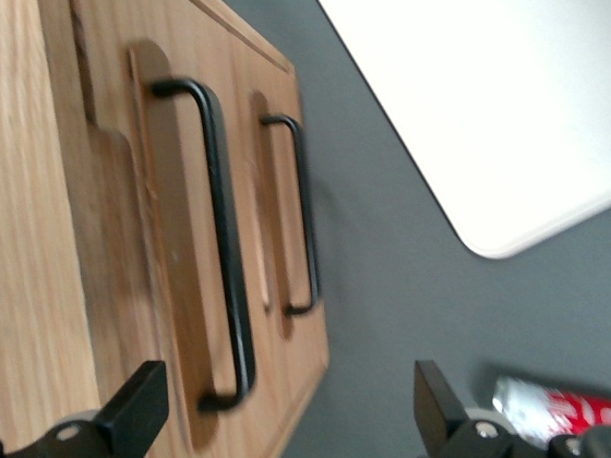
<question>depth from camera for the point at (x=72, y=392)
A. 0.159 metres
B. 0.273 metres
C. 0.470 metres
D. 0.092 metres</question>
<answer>A</answer>
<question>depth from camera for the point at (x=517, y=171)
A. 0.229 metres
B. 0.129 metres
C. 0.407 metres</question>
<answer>C</answer>
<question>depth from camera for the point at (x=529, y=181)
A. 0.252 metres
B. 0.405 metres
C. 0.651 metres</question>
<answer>B</answer>
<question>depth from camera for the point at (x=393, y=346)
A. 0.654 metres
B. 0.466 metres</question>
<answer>B</answer>
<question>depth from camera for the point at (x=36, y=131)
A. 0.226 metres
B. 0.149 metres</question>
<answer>B</answer>
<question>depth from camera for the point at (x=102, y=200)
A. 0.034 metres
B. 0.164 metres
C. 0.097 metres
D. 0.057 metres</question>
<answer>B</answer>
